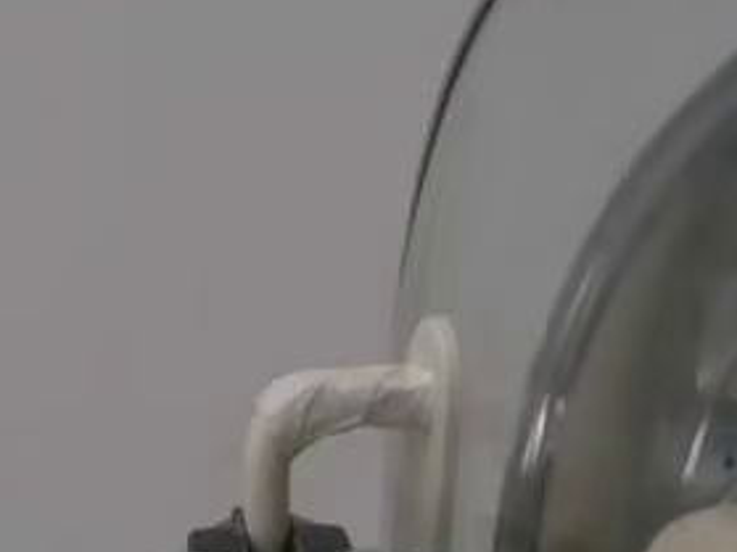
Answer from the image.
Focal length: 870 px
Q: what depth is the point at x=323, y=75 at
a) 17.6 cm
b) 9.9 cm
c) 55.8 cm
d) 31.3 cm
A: c)
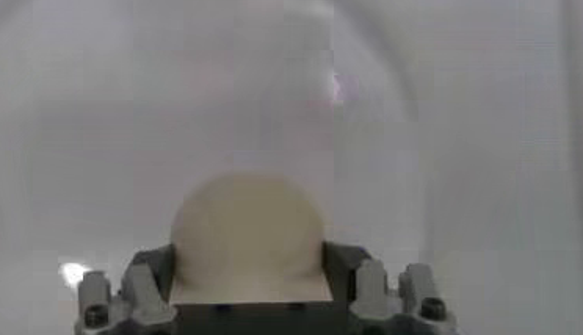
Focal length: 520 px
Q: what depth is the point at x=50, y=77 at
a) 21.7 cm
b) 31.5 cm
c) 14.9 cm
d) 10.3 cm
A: b)
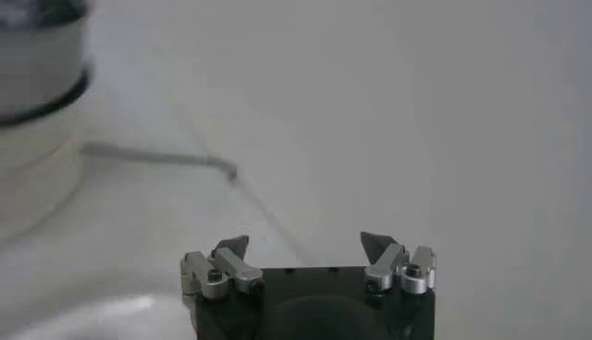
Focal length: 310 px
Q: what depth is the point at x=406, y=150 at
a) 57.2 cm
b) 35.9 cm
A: b)
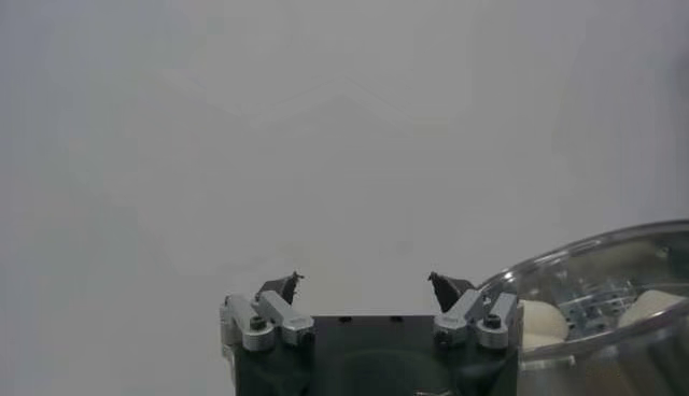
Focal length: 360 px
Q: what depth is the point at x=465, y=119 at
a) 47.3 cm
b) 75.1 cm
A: b)
